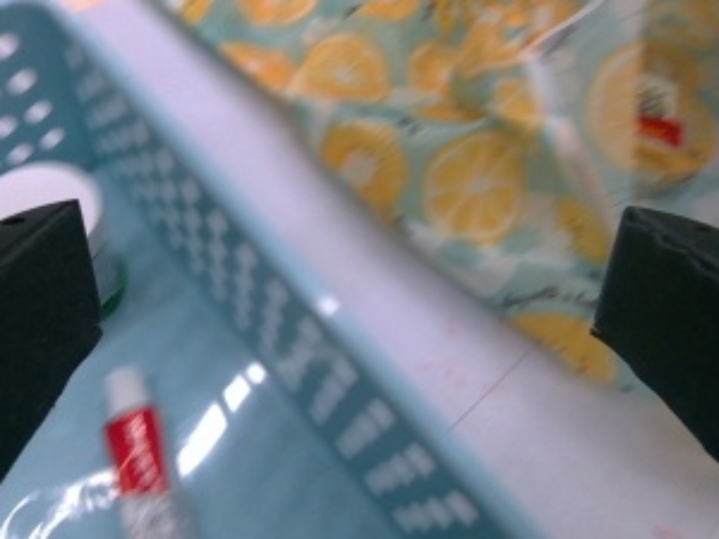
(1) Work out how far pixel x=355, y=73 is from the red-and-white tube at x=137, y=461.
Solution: Somewhere around 20.4 centimetres.
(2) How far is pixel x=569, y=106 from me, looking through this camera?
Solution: Looks like 20.8 centimetres.
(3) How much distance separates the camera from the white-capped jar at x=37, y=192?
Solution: The camera is 16.7 centimetres from the white-capped jar at x=37, y=192.
